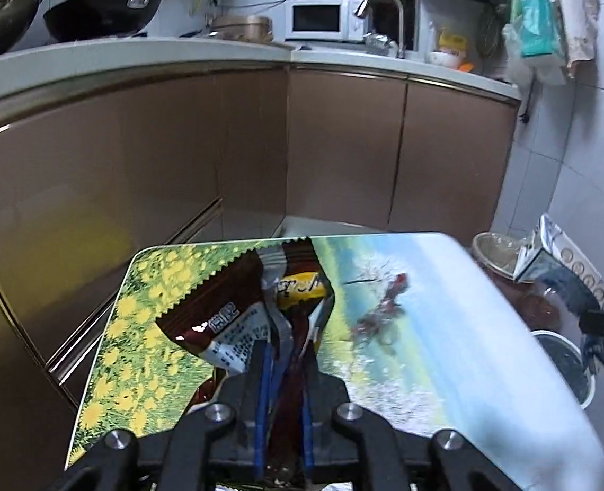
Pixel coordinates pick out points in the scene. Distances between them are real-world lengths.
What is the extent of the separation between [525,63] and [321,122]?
0.799 meters

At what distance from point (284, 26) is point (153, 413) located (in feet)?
5.938

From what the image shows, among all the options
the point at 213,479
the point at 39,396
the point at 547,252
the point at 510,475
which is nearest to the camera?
the point at 213,479

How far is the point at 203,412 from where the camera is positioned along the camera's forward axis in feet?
0.242

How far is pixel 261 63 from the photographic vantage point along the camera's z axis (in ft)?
2.826

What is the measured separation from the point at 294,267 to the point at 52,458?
0.508 meters

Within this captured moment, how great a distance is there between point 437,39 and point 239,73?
3.818ft

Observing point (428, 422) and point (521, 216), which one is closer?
point (428, 422)

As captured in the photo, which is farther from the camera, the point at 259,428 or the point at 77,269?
the point at 77,269

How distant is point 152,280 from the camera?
0.443 meters

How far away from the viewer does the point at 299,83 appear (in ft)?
3.747

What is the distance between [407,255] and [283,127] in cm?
85.4

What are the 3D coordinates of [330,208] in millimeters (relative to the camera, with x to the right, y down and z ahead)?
(121, -156, 1385)

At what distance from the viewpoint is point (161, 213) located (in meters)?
0.556

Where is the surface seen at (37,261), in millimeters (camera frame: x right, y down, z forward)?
(-319, 14, 299)

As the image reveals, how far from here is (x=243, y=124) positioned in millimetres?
841

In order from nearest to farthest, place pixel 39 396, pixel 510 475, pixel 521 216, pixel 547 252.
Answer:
pixel 547 252 < pixel 510 475 < pixel 39 396 < pixel 521 216

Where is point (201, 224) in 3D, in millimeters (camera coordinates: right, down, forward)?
(-225, -48, 710)

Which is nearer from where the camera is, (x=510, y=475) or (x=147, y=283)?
(x=510, y=475)

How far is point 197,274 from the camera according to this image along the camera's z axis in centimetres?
46.4

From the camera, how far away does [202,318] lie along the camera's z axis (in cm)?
11.5

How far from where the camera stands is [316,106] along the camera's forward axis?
1177 mm

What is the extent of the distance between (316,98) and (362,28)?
61.9 centimetres
